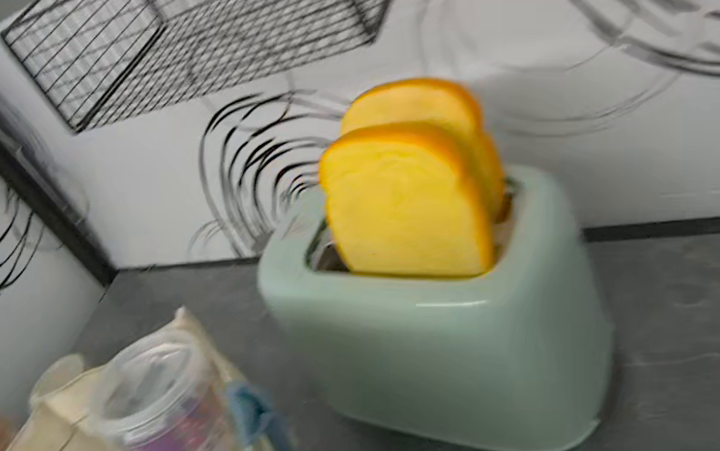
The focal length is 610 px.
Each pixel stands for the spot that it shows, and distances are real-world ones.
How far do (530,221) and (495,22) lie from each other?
0.656ft

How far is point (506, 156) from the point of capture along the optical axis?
23.91 inches

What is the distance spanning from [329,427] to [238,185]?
31.4 cm

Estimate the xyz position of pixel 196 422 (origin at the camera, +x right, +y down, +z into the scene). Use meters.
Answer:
(-0.084, 0.092, 0.297)

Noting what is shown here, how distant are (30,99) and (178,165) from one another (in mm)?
224

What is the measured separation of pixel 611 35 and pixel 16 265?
784mm

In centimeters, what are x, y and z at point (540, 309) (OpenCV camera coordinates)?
(10.0, 4.6, 38.0)

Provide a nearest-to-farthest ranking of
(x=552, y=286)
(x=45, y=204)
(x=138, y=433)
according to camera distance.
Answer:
(x=138, y=433), (x=552, y=286), (x=45, y=204)

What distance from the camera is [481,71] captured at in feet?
1.832

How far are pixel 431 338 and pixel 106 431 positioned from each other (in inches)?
7.99

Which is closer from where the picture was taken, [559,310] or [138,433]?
[138,433]

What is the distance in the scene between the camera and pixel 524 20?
1.699 ft

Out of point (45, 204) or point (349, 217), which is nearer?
point (349, 217)

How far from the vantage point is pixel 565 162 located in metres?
0.592

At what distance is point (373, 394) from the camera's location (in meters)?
0.480

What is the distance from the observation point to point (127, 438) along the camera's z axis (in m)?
0.291

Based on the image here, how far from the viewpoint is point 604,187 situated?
59.3 cm

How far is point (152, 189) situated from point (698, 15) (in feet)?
2.033

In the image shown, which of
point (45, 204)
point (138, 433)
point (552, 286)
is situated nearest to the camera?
point (138, 433)

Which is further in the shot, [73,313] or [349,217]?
[73,313]

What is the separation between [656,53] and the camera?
19.87 inches

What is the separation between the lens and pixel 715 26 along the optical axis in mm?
481

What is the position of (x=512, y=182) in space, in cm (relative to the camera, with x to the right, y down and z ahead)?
(9.5, -2.6, 42.5)
